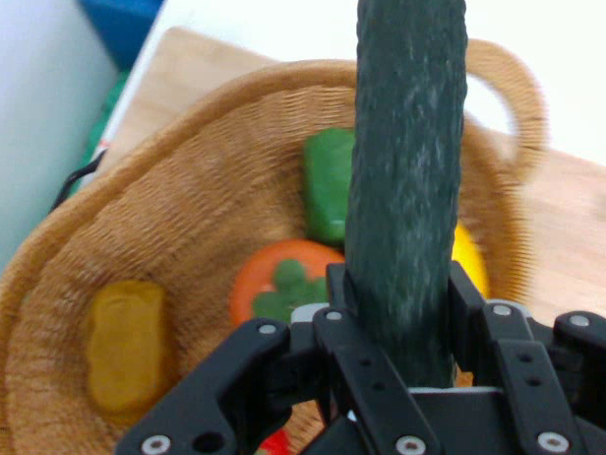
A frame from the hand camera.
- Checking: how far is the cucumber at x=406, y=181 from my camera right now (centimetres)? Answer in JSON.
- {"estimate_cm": 16.4}
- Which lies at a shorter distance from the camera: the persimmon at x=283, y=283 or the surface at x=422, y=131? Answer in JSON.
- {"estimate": "surface at x=422, y=131"}
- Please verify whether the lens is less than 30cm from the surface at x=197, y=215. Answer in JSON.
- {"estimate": false}
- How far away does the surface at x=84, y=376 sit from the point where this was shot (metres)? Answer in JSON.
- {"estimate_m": 0.420}
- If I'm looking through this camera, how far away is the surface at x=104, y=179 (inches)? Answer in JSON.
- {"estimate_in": 15.1}
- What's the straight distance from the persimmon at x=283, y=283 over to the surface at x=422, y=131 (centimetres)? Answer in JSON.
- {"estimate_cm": 21.6}
